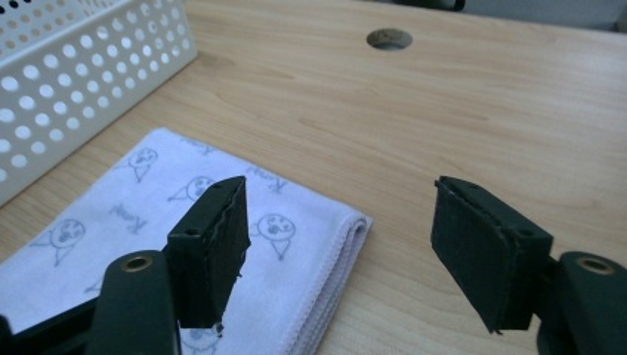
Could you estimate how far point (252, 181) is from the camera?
19.4 centimetres
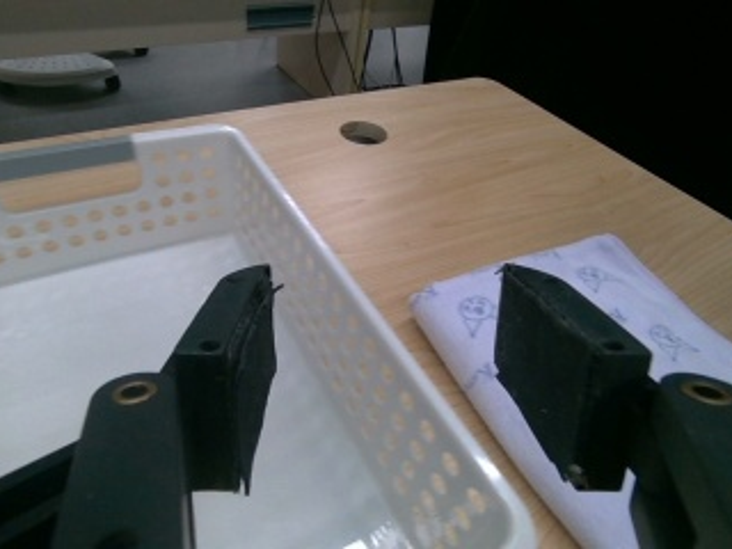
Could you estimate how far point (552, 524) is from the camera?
24.4 centimetres
